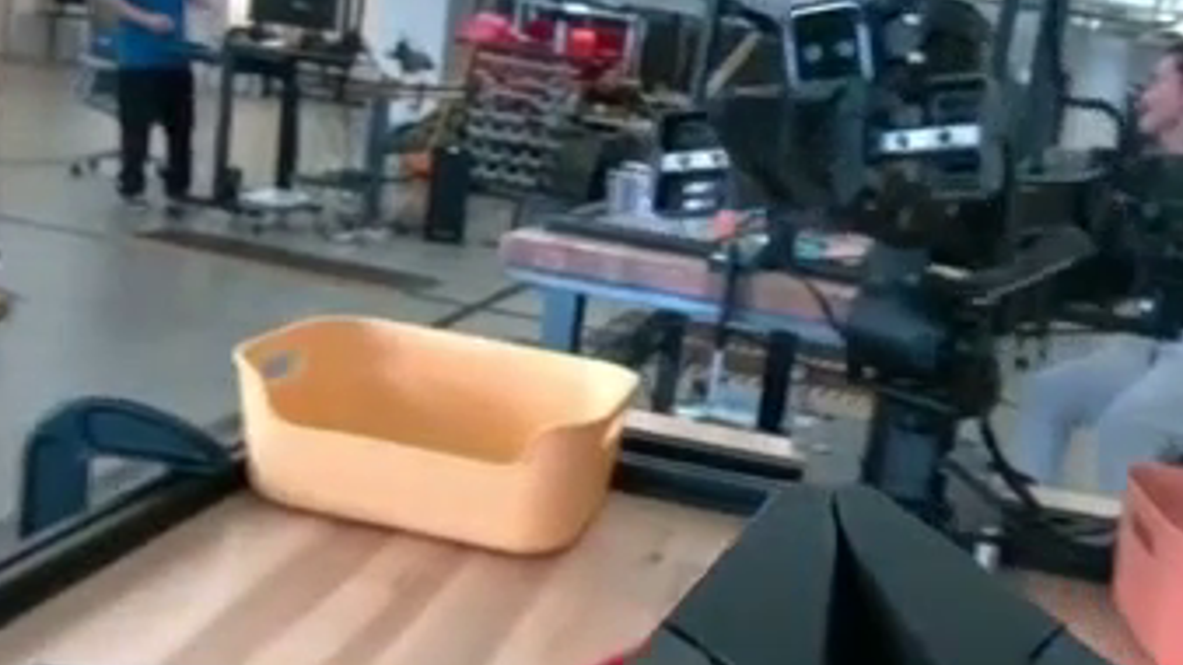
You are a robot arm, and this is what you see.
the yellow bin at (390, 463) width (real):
19.5 centimeters.
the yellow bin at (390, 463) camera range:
58.2 centimeters.
